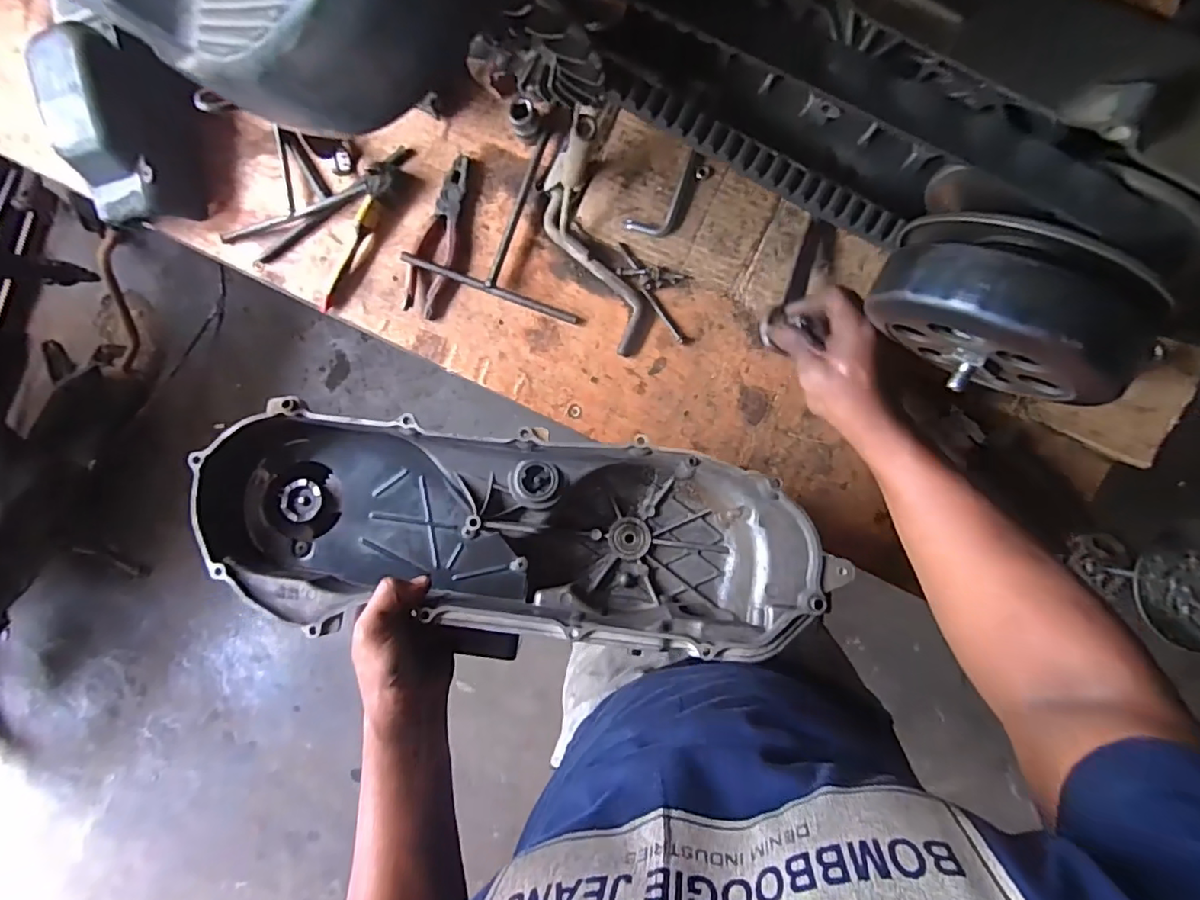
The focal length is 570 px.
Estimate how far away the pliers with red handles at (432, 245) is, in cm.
58.1
